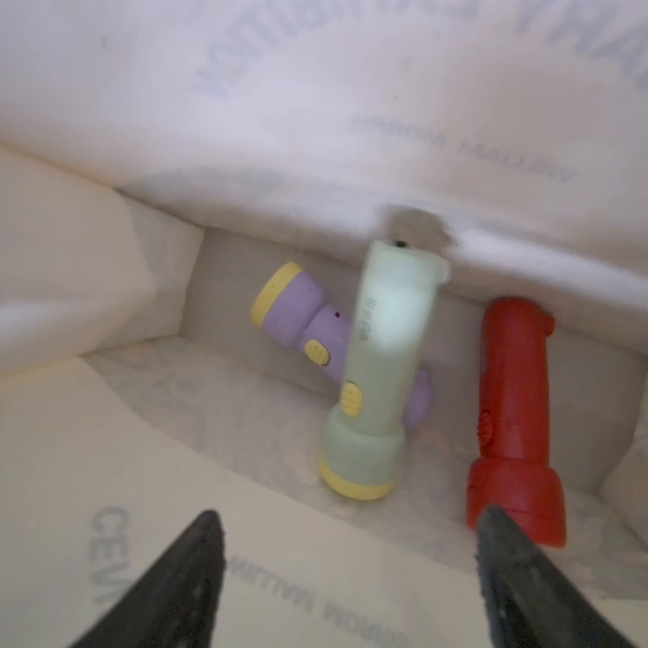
Input: How far must the arm move sideways so the gripper is aligned with the red flashlight at column 511, row 480 in cm?
Output: right by 7.8
Input: What's the remaining forward stroke to the red flashlight at column 511, row 480 in cm? Number only.
Output: 6.4
